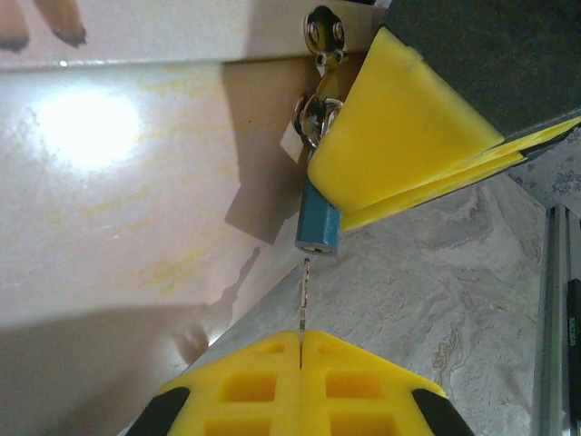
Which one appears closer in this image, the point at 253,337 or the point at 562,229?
the point at 253,337

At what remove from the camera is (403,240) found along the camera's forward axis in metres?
0.343

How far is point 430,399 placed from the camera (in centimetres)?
6.0

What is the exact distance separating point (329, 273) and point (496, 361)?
0.546 feet

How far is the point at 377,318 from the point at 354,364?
0.680ft

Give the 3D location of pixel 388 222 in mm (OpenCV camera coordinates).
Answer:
(99, 4, 350)

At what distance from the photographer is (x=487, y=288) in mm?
358

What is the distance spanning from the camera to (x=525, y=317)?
1.173ft

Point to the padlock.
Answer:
(318,227)

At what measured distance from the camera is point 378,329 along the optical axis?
261 mm

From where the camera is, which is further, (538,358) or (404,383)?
(538,358)

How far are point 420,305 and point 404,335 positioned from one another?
0.040m

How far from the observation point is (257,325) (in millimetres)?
220

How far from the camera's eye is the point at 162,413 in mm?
57

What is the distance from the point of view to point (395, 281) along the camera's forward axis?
0.991 feet

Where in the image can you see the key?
(301,291)

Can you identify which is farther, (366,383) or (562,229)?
(562,229)

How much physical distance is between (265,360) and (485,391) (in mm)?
273

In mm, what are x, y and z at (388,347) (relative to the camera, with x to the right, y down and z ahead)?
(72, 93, 255)
